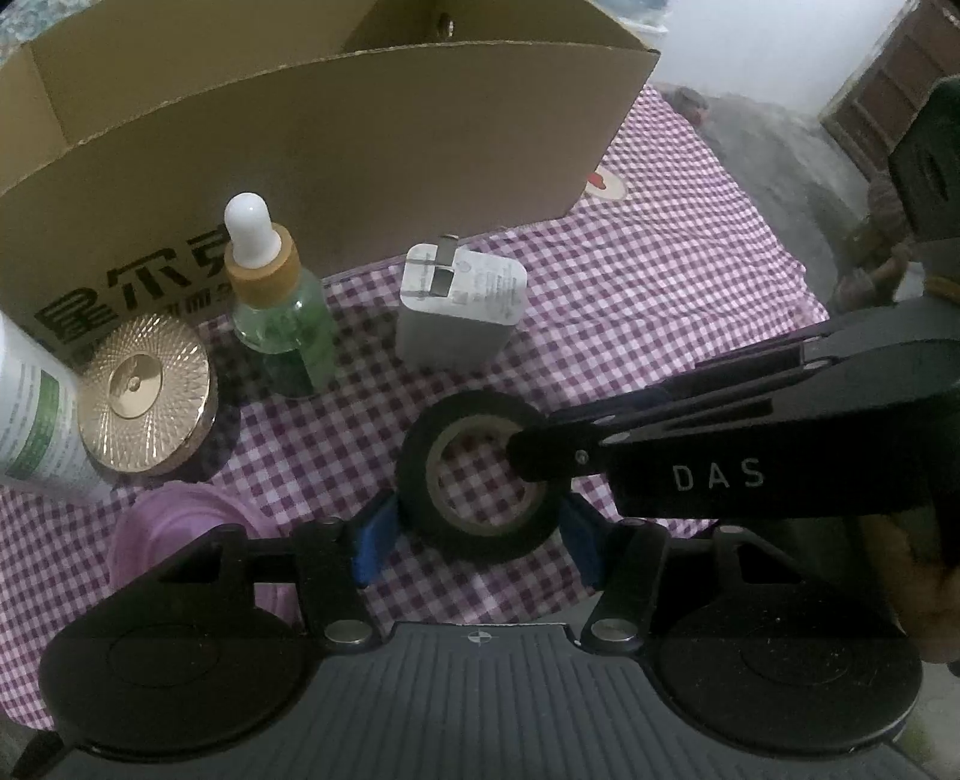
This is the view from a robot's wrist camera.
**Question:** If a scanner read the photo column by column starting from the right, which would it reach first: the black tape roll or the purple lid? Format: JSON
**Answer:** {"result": "the black tape roll"}

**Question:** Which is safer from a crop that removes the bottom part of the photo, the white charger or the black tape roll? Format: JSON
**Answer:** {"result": "the white charger"}

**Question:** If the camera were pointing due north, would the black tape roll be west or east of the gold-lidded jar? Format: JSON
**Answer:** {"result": "east"}

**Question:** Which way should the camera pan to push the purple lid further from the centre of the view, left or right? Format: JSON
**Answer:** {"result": "right"}

